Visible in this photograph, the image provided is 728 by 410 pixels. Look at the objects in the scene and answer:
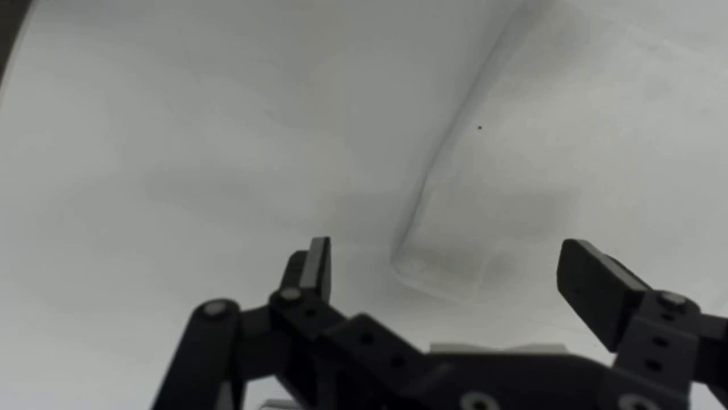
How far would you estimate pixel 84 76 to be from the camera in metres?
0.17

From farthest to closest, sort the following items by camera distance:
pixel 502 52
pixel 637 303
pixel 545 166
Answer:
pixel 545 166
pixel 502 52
pixel 637 303

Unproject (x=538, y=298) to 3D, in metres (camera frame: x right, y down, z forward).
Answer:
(0.102, 0.054, 0.248)

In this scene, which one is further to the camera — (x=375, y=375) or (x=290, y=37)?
(x=290, y=37)

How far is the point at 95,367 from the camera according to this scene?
0.722 ft

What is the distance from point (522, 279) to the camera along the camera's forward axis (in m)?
0.24

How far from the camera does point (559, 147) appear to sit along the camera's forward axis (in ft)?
0.68

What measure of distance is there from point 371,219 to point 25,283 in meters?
0.17

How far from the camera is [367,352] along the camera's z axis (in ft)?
0.29

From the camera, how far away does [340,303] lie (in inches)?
8.94

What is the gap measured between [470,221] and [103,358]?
0.671 feet

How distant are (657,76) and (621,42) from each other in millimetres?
28

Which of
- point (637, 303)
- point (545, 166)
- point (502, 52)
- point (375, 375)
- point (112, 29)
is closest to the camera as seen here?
point (375, 375)

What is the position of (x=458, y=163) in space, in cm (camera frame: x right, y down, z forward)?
(4.5, -2.1, 20.3)

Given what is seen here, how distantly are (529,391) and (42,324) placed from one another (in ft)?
0.75

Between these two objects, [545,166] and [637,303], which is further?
[545,166]

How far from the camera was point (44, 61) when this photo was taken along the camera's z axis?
0.16 m

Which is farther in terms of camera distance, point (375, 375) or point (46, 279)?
point (46, 279)

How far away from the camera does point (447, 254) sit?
0.22m

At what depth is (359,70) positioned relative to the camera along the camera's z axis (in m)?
0.18

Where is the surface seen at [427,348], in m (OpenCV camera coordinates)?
(0.037, 0.085, 0.251)

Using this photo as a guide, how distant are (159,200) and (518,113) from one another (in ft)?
0.56

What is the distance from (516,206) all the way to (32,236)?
231mm
